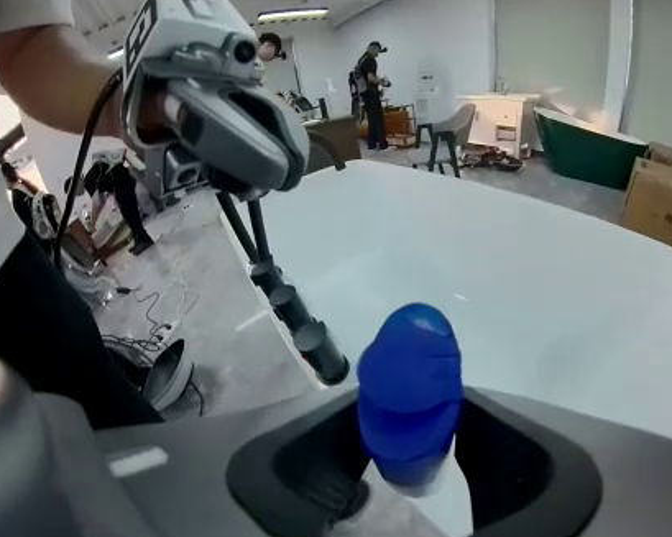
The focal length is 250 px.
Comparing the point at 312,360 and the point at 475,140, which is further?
the point at 475,140

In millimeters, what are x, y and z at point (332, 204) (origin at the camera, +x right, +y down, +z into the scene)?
(-22, -292, 1138)

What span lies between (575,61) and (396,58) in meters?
3.155

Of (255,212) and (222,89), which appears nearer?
(222,89)

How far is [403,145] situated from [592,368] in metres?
4.275

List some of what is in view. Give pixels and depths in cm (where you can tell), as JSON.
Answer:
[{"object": "green tub", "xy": [592, 148], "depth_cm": 143.0}, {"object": "blue cap", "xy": [409, 380]}]

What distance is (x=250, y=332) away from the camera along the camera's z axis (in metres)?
1.378

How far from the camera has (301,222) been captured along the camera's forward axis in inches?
44.03

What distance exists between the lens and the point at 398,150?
12.324ft

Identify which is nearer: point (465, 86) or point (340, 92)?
point (465, 86)

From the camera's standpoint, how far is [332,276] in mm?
973

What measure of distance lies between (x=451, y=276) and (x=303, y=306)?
21.32 inches

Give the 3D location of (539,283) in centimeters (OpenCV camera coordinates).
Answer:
(52.0, 4.3, 49.4)

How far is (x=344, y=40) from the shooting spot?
172.99 inches

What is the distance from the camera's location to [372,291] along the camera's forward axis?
0.888 metres

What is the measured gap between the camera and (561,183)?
1.771 meters

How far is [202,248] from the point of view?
248.7cm

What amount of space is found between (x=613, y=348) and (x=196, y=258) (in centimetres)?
280.9
